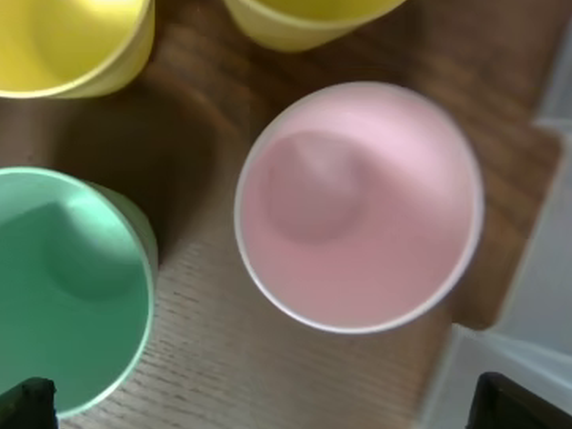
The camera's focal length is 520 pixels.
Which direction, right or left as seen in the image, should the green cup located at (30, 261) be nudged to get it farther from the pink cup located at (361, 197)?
Left.
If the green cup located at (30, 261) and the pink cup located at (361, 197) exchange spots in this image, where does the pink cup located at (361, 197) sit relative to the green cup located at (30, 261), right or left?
Left.
